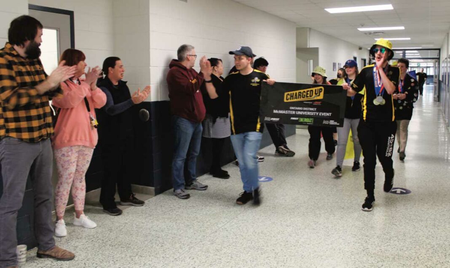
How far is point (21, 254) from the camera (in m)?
3.080
